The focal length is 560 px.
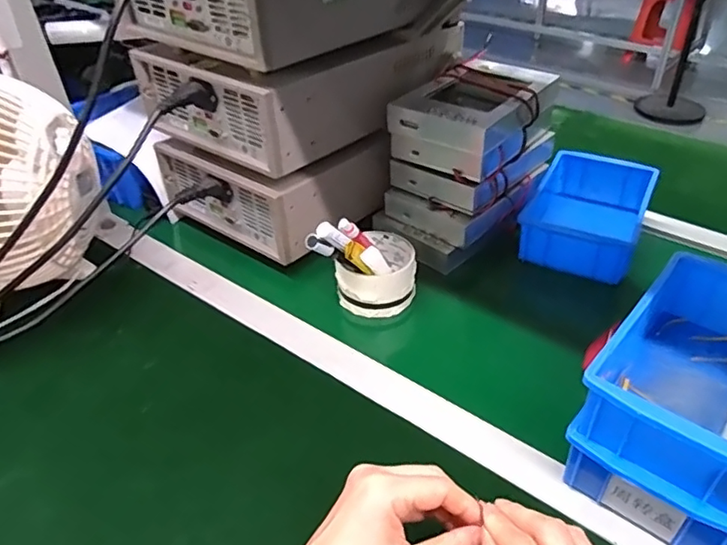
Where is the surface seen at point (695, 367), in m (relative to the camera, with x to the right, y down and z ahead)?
(0.275, 0.079, 0.434)

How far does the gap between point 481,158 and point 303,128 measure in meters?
0.188

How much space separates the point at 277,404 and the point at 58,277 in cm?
30.8

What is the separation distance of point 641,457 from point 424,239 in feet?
1.228

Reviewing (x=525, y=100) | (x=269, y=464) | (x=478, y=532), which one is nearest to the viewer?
(x=478, y=532)

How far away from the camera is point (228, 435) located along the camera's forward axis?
0.491 m

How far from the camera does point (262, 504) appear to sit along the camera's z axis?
16.95 inches

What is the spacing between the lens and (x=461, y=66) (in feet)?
2.347

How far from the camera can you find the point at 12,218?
0.555 meters

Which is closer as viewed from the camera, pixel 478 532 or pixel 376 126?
pixel 478 532

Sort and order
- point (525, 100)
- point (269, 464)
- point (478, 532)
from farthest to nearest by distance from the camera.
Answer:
point (525, 100), point (269, 464), point (478, 532)

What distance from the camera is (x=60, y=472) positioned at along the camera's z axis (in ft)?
1.547

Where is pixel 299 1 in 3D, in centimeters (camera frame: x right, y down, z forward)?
(-5.5, -24.6, 53.6)

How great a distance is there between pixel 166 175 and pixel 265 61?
27.1 cm

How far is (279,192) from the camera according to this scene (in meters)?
0.614

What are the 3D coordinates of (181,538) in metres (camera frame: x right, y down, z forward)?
(-0.131, 0.195, 0.414)

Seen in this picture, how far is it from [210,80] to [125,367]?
29.8cm

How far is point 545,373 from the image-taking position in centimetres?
69.2

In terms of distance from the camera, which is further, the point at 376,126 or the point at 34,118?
the point at 376,126

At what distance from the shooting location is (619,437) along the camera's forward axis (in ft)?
1.177

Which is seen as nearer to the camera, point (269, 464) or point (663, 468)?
point (663, 468)

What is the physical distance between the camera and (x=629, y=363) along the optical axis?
0.435 m

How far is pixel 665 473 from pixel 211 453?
1.151ft
